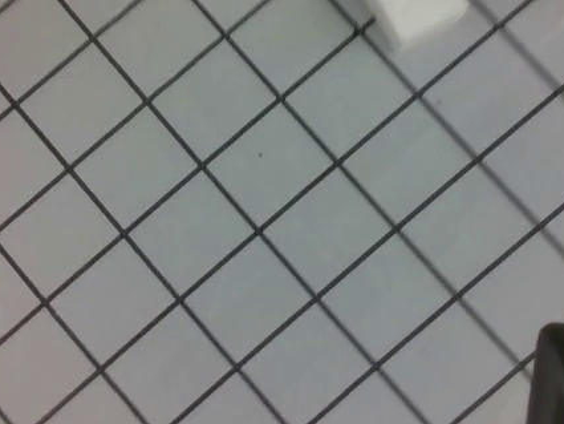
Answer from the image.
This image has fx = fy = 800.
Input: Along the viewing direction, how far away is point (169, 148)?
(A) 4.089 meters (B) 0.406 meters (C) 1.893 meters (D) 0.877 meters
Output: (B) 0.406 meters
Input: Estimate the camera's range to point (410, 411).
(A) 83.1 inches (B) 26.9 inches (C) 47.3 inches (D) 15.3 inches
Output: (D) 15.3 inches
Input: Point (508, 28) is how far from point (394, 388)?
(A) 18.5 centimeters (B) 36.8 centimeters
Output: (A) 18.5 centimeters
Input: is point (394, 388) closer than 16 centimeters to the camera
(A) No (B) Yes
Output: (A) No
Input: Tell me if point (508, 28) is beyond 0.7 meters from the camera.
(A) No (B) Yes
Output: (A) No
